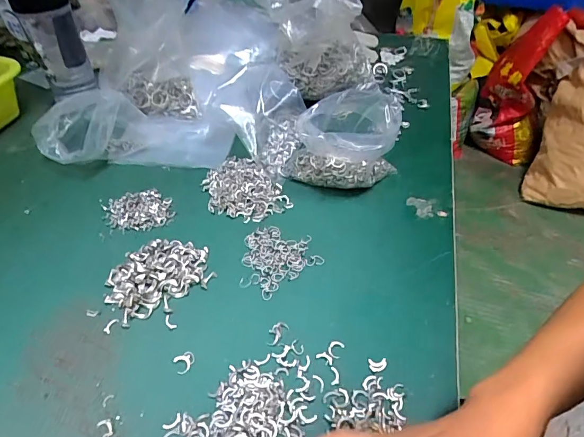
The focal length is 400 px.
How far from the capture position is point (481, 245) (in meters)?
1.41

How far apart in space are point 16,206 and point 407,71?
1.996ft

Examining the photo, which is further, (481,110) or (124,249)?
(481,110)

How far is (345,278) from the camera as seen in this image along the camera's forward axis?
404mm

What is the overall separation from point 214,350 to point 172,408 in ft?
0.18

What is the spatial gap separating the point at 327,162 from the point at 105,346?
11.37 inches

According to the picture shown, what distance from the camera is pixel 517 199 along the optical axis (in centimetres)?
159.3

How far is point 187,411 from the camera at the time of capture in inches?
12.20

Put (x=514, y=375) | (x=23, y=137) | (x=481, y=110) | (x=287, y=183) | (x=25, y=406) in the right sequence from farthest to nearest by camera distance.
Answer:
(x=481, y=110)
(x=23, y=137)
(x=287, y=183)
(x=25, y=406)
(x=514, y=375)

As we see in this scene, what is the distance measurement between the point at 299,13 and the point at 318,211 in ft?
0.78

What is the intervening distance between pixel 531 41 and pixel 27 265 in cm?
163.5

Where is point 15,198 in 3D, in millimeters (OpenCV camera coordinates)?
(-320, -23, 467)

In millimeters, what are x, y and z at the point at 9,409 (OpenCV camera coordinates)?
(-219, 148, 313)

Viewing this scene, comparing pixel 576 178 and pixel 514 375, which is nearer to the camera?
pixel 514 375

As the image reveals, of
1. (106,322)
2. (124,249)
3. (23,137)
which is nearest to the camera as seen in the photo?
(106,322)

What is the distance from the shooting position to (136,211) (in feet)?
1.48

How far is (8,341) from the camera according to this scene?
35.4 centimetres

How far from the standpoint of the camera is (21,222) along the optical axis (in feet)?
1.46

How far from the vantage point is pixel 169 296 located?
0.38 m

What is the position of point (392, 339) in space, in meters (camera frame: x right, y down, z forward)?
(0.088, 0.107, 0.356)

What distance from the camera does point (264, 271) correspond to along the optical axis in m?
0.40

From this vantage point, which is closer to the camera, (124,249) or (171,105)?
(124,249)

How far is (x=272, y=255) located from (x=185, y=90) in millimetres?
311
